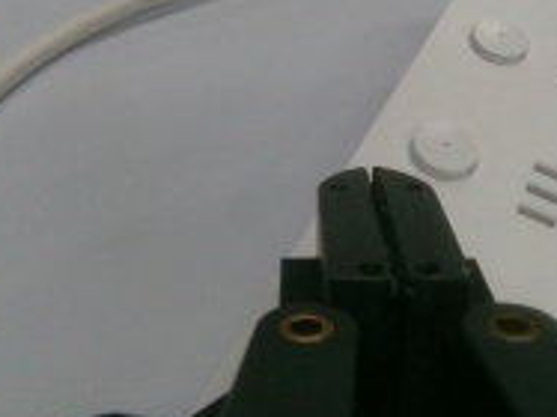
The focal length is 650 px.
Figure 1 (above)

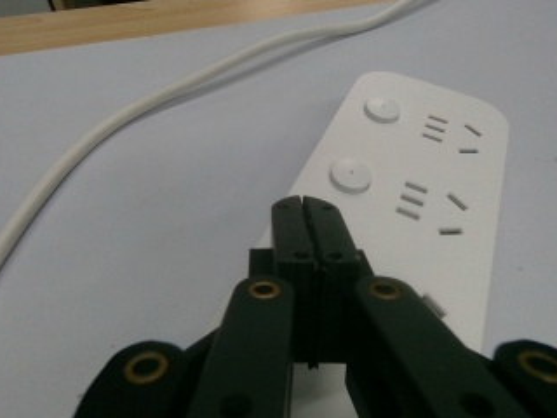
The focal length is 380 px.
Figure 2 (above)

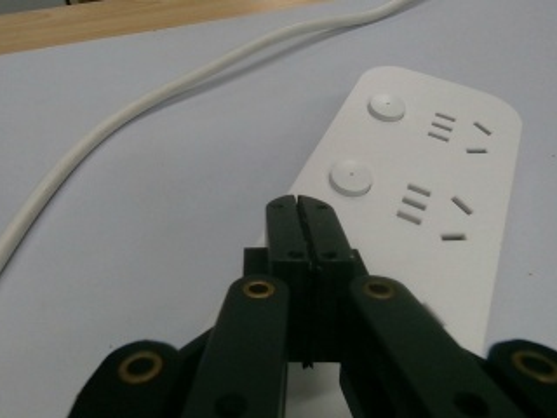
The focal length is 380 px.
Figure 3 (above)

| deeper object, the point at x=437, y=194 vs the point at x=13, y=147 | The point at x=13, y=147. |
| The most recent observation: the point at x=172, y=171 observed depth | 169 mm. |
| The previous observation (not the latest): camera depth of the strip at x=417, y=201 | 131 mm. |
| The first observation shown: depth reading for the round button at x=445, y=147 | 135 mm. |
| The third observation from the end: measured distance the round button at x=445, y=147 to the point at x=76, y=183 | 91 mm. |
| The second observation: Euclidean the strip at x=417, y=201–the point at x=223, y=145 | 95 mm. |
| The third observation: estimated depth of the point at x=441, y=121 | 152 mm. |
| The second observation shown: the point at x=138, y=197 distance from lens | 160 mm. |
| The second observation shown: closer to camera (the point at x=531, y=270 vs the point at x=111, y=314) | The point at x=111, y=314. |
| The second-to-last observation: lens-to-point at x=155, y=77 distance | 212 mm. |
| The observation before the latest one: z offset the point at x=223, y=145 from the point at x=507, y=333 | 45 mm. |
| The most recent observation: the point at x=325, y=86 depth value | 211 mm. |
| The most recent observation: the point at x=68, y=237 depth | 146 mm. |
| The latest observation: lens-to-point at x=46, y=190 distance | 153 mm. |
